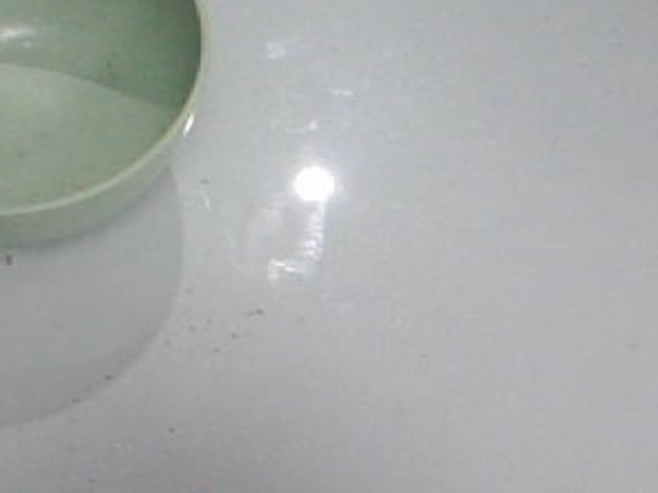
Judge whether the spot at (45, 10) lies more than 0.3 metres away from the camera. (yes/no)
Yes
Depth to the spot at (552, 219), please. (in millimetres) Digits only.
416
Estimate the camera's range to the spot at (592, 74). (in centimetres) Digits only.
45.2
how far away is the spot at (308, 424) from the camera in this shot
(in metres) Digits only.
0.365
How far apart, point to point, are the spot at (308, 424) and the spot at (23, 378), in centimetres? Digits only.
9.7
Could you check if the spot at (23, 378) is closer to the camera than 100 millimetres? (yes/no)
No
